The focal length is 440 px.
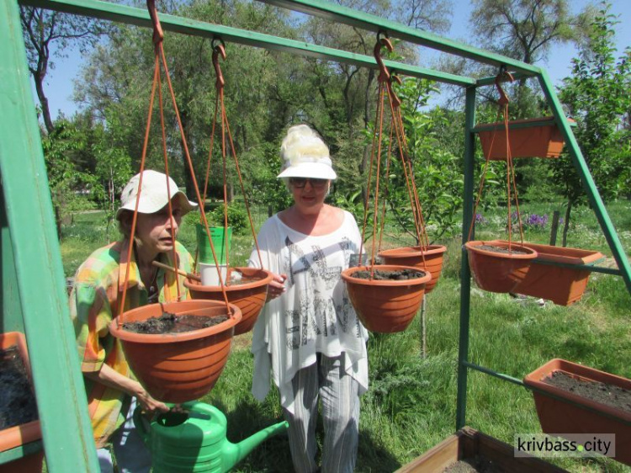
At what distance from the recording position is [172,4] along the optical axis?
13.8 m

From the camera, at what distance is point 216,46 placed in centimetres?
141

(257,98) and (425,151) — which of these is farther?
(257,98)

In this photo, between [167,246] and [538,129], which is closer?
[167,246]

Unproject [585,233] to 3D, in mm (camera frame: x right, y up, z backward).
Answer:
(5691, 62, -9211)

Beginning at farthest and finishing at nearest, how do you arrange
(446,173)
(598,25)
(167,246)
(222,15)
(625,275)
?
(222,15)
(598,25)
(446,173)
(625,275)
(167,246)

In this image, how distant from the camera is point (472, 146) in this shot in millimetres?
2330

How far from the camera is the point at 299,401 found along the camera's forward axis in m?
1.99

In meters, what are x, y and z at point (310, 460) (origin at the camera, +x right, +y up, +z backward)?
(-0.03, -1.05, -2.05)

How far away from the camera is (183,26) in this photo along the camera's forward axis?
4.61ft

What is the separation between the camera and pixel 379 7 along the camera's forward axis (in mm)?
15875

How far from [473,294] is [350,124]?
14288 mm

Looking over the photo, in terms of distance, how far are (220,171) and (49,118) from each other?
24.7ft

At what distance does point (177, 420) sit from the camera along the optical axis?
169cm

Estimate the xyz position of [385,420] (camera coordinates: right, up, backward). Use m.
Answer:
(0.45, -1.19, -2.82)

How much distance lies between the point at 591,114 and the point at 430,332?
137 inches

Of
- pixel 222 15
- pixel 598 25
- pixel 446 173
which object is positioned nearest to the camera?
pixel 446 173

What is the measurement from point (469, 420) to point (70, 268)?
609 cm

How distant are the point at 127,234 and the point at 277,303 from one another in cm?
71

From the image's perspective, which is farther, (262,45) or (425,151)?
(425,151)

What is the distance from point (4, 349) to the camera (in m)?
1.12

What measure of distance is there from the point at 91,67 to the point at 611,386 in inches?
1006

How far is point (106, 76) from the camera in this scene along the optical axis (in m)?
21.7
